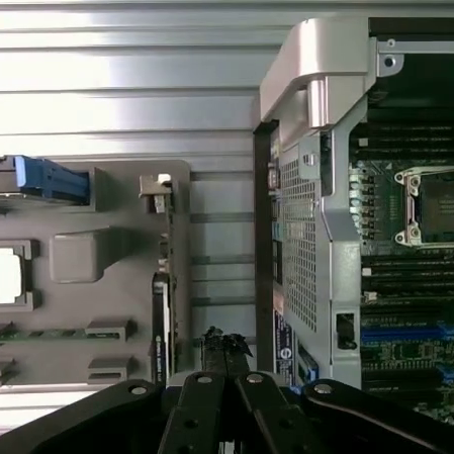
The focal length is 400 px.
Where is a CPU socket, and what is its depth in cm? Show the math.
Location: (450, 198)
Endpoints: (446, 167), (447, 247)
Size in the image = √((447 − 446)² + (247 − 167)²) = 80 px
Physical size ≈ 7.4 cm
Distance from the camera = focal length × physical size / size in the image = 400 × 7.4 / 80 = 37.0 cm
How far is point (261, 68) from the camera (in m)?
0.38
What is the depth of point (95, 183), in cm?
33.4
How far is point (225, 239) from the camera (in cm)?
38.0
